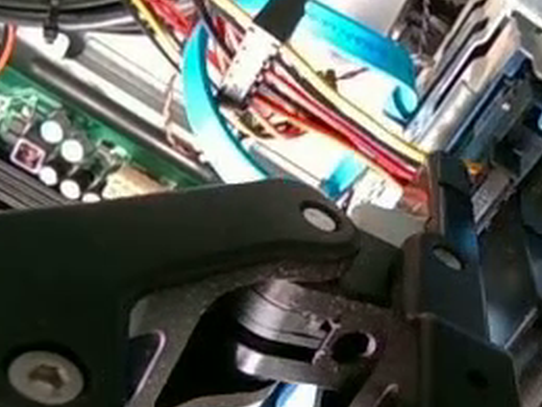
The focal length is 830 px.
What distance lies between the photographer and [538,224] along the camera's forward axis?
148mm

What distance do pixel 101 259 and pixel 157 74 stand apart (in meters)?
0.24

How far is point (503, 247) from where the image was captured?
14.6cm

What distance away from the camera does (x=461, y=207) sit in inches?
5.26

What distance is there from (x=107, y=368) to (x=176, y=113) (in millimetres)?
257

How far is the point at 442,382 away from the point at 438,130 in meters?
0.09

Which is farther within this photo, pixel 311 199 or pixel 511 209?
pixel 511 209

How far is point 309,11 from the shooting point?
0.634 feet

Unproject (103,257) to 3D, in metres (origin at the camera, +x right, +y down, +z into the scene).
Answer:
(-0.017, 0.006, 0.090)

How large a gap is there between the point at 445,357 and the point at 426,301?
0.56 inches

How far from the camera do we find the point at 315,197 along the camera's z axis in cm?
11.6

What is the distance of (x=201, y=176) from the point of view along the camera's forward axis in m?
0.33

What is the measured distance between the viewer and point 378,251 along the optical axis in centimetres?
12.1

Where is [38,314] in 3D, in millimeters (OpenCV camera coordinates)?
(-21, 10, 80)

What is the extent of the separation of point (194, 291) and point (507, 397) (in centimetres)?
3.7

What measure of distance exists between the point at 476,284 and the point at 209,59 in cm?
7.7

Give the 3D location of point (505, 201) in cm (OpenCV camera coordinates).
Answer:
(4.6, -0.1, 15.7)

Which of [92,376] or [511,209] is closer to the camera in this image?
[92,376]

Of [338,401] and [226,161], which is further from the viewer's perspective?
[226,161]

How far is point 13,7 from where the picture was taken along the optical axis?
264mm

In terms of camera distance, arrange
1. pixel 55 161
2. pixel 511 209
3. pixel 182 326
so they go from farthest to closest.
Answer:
pixel 55 161 > pixel 511 209 > pixel 182 326

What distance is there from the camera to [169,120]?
329mm

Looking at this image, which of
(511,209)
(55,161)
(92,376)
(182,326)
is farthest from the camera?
(55,161)
